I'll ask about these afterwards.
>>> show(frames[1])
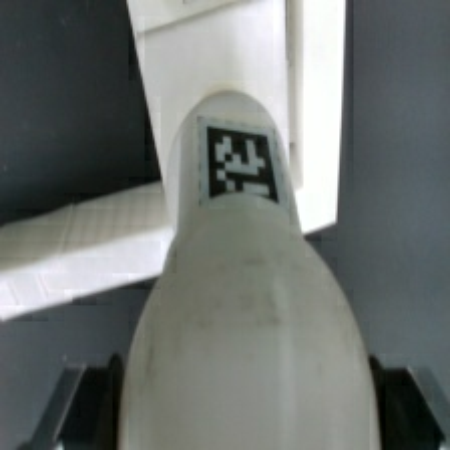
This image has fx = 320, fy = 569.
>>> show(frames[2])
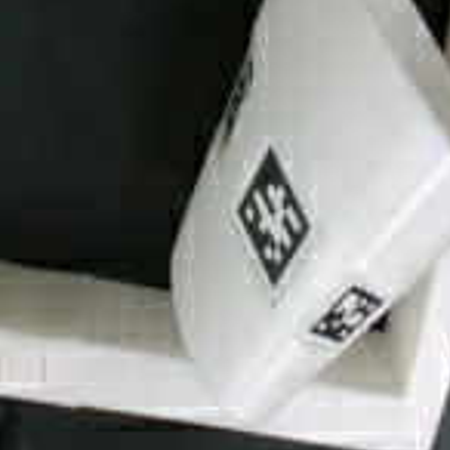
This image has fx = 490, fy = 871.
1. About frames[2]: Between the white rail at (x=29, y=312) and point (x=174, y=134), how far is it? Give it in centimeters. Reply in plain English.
roughly 8.0 centimeters
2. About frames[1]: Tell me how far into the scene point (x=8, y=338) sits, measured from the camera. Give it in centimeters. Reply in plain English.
It's about 26.0 centimeters away.
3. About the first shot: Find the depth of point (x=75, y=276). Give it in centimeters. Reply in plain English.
It's about 19.9 centimeters away.
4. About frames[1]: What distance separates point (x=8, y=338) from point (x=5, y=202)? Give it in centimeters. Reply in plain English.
Roughly 8.2 centimeters in a straight line.
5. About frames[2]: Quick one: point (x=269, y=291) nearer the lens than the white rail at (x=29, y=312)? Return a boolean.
True
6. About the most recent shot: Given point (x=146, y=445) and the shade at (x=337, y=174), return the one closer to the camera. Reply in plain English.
That would be the shade at (x=337, y=174).
